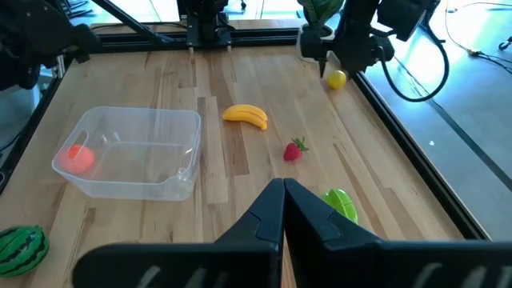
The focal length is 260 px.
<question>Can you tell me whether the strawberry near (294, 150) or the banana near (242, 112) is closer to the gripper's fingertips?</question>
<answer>The strawberry.</answer>
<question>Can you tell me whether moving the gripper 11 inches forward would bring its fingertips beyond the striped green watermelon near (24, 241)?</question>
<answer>Yes.</answer>
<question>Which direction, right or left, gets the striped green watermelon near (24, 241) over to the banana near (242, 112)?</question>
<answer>Right.</answer>
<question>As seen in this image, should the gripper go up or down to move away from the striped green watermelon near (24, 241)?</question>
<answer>Up.</answer>
